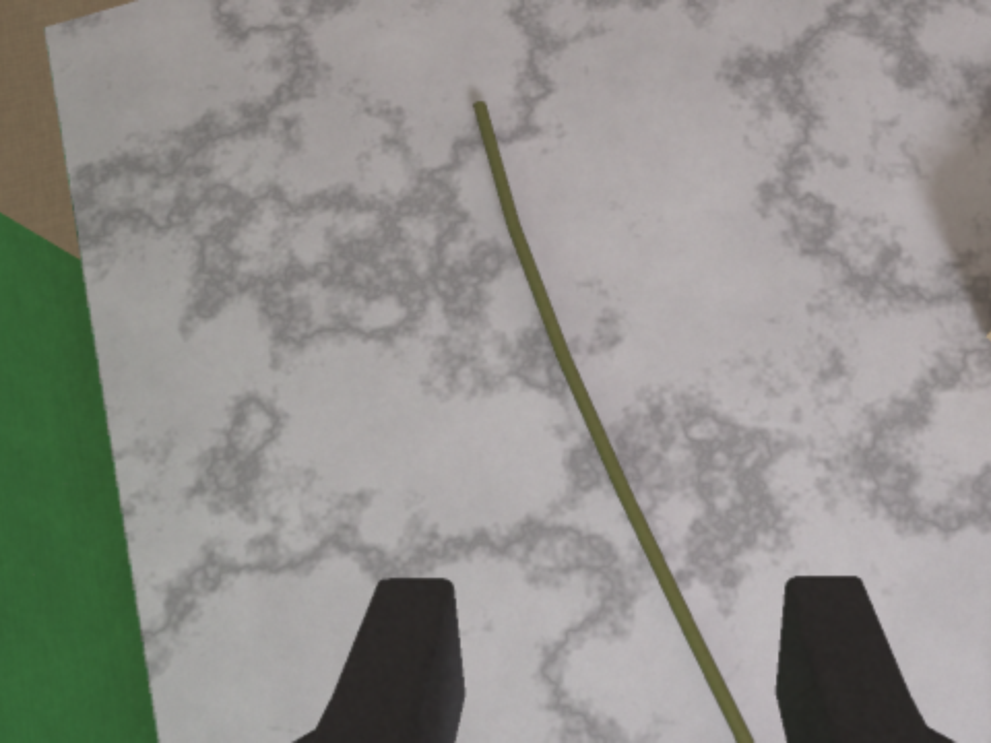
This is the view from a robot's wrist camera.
For pointing at the spot at column 261, row 21, the required shift in the wrist image is up.
In the plane perpendicular to the gripper's axis, the tool must move to align with the spot at column 810, row 29 by 3.7 in right and 2.5 in up.
Along the tool axis, the spot at column 810, row 29 sits beyond the tool tip by 14.1 in.
The gap between the jaw tips and the spot at column 182, row 395 is about 12.9 in.
